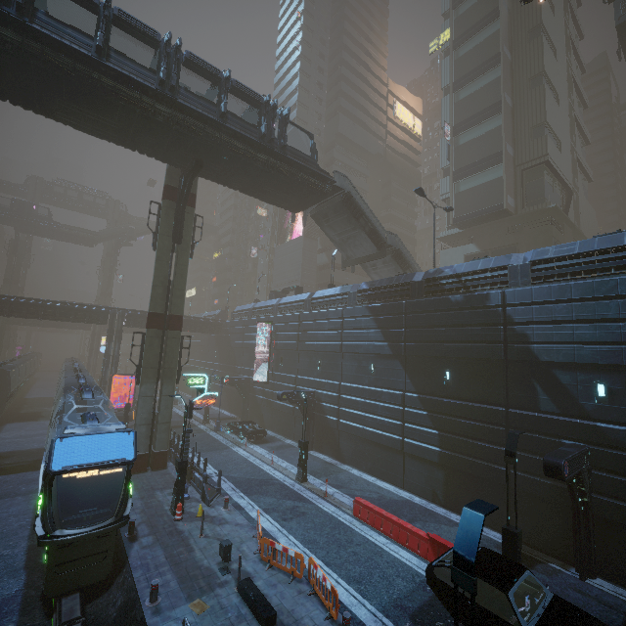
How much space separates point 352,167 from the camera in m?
55.7

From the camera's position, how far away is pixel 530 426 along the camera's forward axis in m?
14.6

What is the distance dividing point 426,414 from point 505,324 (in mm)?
6779

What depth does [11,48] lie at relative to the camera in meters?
13.3

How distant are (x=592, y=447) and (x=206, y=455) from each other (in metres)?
23.0

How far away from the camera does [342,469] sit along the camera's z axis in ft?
73.2

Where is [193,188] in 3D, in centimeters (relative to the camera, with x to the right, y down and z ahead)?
(-879, -915, 2295)

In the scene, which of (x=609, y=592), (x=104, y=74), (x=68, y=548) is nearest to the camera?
(x=68, y=548)

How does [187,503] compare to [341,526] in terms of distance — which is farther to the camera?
[187,503]

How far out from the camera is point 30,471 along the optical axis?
21625 millimetres

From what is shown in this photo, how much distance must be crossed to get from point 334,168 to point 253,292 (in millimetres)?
31210

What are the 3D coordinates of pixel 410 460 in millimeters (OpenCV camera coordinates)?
(6039, 9134, 19422)

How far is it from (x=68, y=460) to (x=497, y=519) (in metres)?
18.7

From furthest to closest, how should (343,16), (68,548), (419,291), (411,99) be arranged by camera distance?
(411,99) → (343,16) → (419,291) → (68,548)

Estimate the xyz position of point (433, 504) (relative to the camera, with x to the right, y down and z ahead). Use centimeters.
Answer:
(687, 1087, 1780)

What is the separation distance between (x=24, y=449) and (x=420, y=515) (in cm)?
3096

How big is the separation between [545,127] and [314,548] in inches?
1731

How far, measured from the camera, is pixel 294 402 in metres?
25.8

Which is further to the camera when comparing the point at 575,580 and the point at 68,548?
the point at 575,580

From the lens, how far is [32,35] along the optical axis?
13.5 metres

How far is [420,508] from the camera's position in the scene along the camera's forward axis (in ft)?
56.5

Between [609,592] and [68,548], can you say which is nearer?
[68,548]

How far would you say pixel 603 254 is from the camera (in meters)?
13.8
